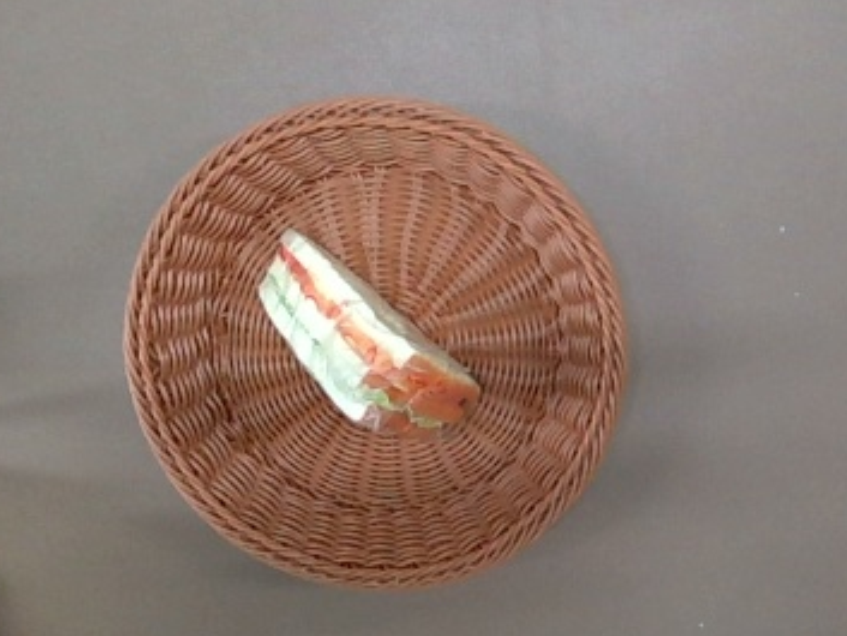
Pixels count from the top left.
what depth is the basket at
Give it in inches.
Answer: 22.2
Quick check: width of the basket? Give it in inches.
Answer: 11.4
